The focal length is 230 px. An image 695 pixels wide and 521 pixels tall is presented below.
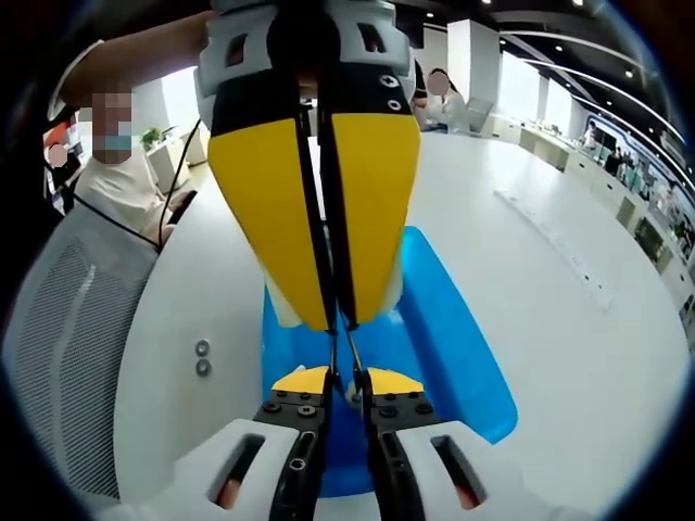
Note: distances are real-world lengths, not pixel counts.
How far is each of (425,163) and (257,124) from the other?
1.548ft

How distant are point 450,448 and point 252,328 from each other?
0.566 feet

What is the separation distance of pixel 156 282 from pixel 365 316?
0.987 ft

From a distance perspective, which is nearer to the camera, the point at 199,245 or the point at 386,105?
the point at 386,105

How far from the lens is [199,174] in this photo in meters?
2.630

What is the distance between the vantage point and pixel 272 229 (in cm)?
4.3

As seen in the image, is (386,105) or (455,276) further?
(455,276)

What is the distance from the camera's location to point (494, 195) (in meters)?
0.339

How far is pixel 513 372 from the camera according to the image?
0.135 metres

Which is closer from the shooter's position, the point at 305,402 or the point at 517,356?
the point at 305,402

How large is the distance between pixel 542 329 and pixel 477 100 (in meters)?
2.225

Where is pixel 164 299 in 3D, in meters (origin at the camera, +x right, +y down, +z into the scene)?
(-0.213, 0.039, 0.197)

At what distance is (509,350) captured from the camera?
0.490 ft

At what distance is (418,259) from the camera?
0.178m

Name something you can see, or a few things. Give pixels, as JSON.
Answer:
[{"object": "white table", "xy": [565, 325]}]

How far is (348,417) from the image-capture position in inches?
4.89

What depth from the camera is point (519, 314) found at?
0.173 meters

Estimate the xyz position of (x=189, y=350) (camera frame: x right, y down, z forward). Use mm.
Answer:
(-144, 76, 158)
